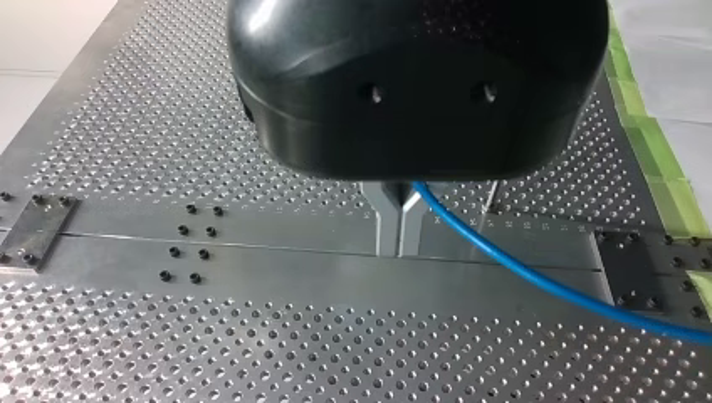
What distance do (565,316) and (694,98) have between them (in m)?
0.461

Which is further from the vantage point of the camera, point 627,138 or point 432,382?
point 627,138

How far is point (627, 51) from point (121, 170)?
0.762 metres

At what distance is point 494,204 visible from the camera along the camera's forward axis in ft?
1.940

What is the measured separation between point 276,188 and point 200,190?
0.087m

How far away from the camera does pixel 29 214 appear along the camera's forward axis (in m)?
0.557

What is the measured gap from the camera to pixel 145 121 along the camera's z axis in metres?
0.672

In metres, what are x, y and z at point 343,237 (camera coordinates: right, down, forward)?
(-0.020, 0.022, 0.554)

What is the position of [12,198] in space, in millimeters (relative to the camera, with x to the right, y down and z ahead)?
(-395, -21, 578)

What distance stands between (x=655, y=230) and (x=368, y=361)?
0.357 m

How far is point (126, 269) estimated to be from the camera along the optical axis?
1.706 feet

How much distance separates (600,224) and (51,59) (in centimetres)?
78.8

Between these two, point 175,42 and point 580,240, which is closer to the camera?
point 580,240

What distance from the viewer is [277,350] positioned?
0.467 m

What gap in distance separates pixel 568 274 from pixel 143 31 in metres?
0.722

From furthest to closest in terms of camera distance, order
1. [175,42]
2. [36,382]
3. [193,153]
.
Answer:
[175,42] > [193,153] > [36,382]

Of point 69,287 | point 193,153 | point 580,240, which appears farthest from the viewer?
point 193,153

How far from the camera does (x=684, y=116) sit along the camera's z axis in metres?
0.708

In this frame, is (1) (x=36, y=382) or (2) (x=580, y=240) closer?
(1) (x=36, y=382)

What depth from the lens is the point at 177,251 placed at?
20.94 inches

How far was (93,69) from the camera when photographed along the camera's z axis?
29.25 inches

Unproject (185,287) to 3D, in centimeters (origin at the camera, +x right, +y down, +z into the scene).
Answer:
(-17.5, 7.0, 50.8)

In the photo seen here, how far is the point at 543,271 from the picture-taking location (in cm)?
53.1
